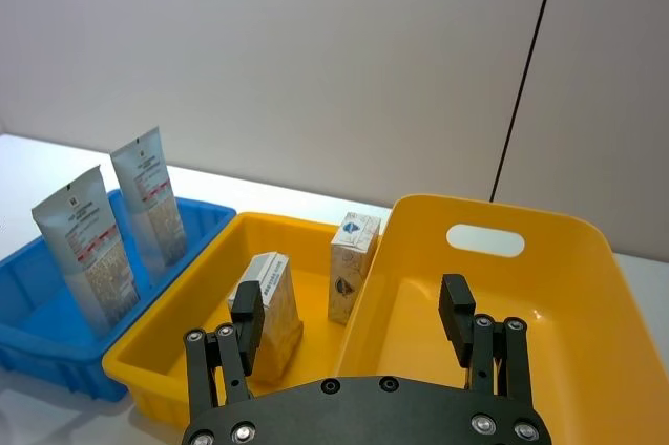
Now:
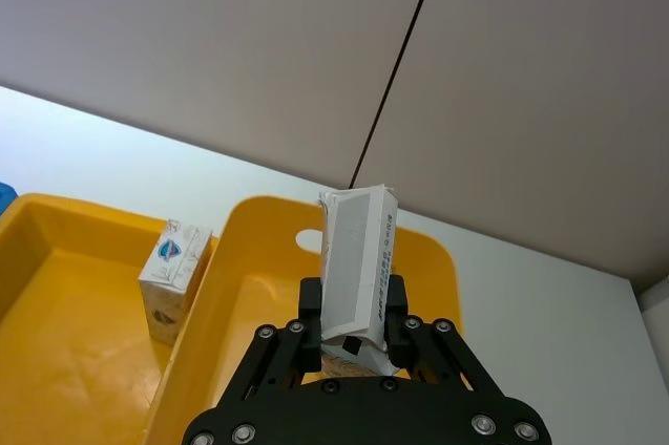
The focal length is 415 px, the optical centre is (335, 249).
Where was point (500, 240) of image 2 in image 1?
[648, 259]
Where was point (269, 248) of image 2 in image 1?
[422, 248]
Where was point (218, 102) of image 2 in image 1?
[370, 158]
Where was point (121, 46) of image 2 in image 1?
[301, 126]
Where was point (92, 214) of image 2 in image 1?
[288, 221]
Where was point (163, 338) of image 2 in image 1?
[339, 316]
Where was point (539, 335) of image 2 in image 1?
out of view
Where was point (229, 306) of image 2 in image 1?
[391, 298]
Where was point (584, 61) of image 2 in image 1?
out of view
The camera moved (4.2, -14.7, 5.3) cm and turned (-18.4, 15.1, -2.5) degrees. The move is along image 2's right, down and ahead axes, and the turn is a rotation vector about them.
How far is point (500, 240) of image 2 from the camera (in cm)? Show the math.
In image 1: (648, 259)
Lens distortion: small
Corrected for the turn = (648, 259) rotated by (18.4, -15.1, 2.5) degrees = (512, 140)
Parallax in y = 140 − 240 = -100 px
Pixels from centre = 140 − 249 = -109 px
Depth = (focal length × move down − pixels from centre × move ahead) ÷ parallax = (415 × (-14.7) − (-109) × 5.3) ÷ (-100) = (-6100.5 − (-577.7)) ÷ (-100) = -5522.8 ÷ (-100) = 55.2 cm
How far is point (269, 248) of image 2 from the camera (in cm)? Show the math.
In image 1: (422, 248)
Lens distortion: small
Corrected for the turn = (422, 248) rotated by (18.4, -15.1, 2.5) degrees = (315, 112)
Parallax in y = 112 − 248 = -136 px
Pixels from centre = 112 − 249 = -137 px
Depth = (focal length × move down − pixels from centre × move ahead) ÷ parallax = (415 × (-14.7) − (-137) × 5.3) ÷ (-136) = (-6100.5 − (-726.1)) ÷ (-136) = -5374.4 ÷ (-136) = 39.5 cm
